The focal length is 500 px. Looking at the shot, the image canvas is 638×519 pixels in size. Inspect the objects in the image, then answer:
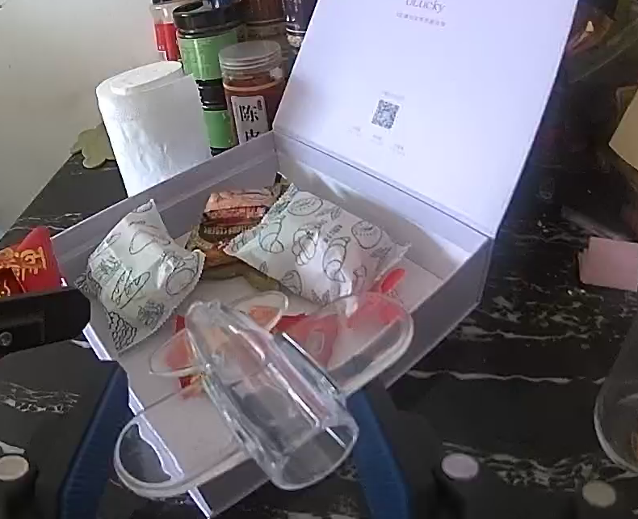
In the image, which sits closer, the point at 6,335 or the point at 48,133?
the point at 6,335

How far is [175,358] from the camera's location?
31.0 centimetres

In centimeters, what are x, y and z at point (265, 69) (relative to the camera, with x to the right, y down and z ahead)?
(-4.5, -17.0, 42.2)

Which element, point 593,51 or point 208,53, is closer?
point 593,51

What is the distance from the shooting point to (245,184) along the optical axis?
42.9cm

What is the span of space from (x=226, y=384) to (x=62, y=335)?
0.064 metres

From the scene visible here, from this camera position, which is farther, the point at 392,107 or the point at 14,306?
the point at 392,107

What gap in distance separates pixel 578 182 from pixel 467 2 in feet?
0.751

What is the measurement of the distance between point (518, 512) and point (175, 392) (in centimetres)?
25.4

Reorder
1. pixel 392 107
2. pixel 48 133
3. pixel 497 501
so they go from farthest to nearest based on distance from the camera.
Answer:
1. pixel 48 133
2. pixel 392 107
3. pixel 497 501

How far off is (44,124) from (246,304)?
1.803 feet

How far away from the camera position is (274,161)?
1.443 ft

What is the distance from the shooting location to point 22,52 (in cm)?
58.9

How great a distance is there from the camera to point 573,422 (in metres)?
0.262

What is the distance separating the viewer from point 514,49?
0.284 m

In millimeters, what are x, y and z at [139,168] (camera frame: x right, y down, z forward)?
(-149, -76, 392)

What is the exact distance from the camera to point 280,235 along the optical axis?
0.320 meters

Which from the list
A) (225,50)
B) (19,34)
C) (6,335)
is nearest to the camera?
(6,335)

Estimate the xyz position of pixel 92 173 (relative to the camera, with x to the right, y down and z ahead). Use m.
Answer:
(-0.254, -0.098, 0.515)

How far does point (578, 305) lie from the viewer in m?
0.330

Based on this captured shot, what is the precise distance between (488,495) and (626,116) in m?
0.383

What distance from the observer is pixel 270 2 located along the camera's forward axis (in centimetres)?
45.6

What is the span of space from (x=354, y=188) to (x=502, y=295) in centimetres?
13.8
